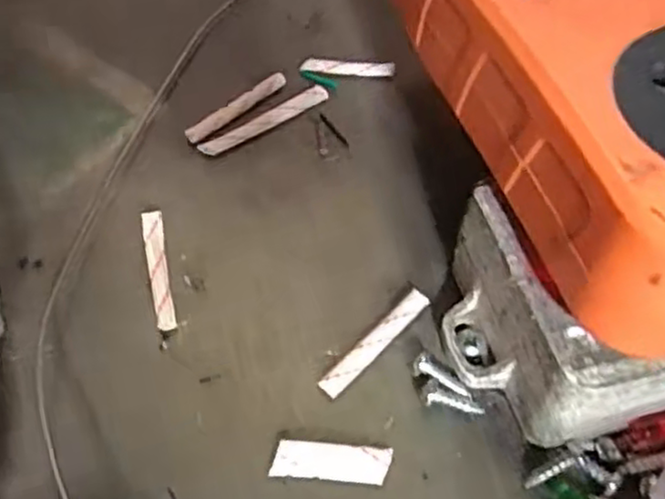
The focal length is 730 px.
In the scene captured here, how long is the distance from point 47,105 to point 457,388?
14.0 centimetres

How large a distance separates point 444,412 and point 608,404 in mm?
36

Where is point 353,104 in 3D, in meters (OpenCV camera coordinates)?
(0.006, -0.043, 0.216)

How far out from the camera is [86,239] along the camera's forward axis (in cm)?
18.3

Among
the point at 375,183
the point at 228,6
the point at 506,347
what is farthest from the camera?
the point at 228,6

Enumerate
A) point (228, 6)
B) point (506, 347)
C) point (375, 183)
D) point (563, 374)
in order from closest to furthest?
1. point (563, 374)
2. point (506, 347)
3. point (375, 183)
4. point (228, 6)

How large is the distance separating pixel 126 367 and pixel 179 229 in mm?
39

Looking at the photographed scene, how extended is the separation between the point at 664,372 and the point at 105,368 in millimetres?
117

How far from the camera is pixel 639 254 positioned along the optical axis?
0.110 m

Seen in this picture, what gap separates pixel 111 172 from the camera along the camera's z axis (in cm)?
19.6

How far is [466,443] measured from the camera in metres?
0.158

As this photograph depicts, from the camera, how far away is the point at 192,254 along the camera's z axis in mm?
182

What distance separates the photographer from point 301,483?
0.150 meters

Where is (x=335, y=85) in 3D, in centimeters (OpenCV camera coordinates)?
(0.1, -5.0, 21.9)

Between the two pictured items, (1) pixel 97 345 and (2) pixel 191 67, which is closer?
(1) pixel 97 345

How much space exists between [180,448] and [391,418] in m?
0.046

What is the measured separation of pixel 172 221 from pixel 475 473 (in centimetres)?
9.5

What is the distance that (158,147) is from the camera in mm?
202

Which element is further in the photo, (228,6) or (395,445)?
(228,6)

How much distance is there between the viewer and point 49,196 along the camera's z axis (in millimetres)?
191

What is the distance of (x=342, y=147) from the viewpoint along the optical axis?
0.678ft

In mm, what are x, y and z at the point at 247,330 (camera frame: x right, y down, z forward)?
(-20, 19, 172)

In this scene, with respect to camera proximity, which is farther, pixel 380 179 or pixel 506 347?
pixel 380 179
